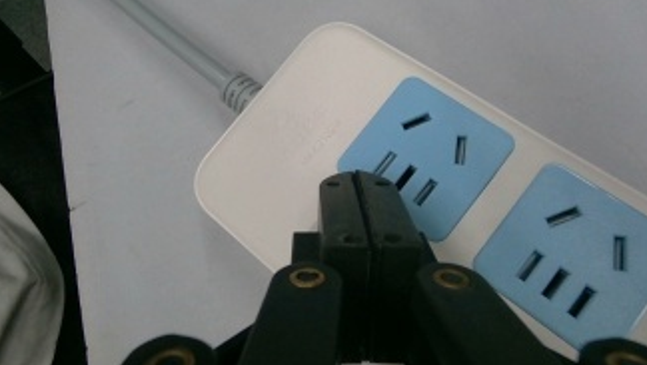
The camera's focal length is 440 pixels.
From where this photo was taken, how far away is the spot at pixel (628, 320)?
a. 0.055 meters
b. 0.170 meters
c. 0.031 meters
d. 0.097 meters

d

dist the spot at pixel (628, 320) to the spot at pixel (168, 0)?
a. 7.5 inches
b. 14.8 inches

a

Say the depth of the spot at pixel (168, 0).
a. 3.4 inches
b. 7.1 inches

b

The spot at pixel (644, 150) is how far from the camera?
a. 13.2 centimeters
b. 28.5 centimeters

a

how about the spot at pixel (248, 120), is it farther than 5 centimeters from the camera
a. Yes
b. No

a

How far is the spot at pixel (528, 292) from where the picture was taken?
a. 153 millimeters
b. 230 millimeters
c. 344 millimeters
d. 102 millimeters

d

